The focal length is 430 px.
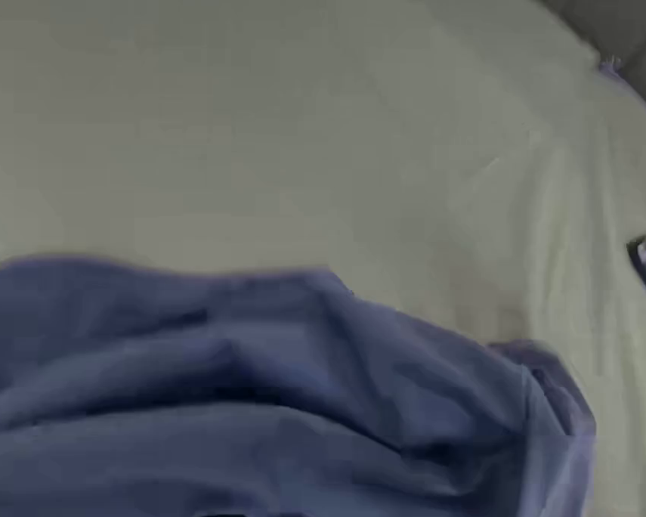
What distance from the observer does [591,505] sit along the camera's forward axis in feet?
0.678

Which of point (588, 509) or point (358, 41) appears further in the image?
point (358, 41)

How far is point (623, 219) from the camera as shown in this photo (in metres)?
0.376

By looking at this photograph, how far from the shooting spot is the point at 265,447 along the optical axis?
196 millimetres

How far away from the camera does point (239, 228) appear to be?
0.877 feet

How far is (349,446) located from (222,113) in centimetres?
25.5

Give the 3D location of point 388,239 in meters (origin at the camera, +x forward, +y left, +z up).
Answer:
(0.286, -0.043, 0.013)

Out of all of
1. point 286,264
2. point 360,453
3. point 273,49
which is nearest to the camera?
point 360,453

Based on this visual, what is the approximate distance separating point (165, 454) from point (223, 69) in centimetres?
30.3

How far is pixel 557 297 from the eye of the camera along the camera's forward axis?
296 mm

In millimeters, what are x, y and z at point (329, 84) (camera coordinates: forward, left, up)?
(367, 0, 154)

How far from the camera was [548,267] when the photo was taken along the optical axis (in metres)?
0.309

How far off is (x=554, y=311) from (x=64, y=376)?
325 millimetres

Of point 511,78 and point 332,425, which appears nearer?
point 332,425

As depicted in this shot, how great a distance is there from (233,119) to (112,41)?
0.569 ft

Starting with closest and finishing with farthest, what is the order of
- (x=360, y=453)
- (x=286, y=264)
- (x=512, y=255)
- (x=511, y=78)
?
(x=360, y=453)
(x=286, y=264)
(x=512, y=255)
(x=511, y=78)

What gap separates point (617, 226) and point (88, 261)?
45.4 cm

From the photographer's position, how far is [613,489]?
215 mm

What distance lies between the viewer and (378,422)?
199 millimetres

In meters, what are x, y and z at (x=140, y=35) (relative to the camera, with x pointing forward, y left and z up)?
(0.366, 0.183, 0.216)

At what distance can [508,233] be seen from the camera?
0.317 metres

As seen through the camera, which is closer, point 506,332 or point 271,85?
point 506,332

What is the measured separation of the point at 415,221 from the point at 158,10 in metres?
0.358
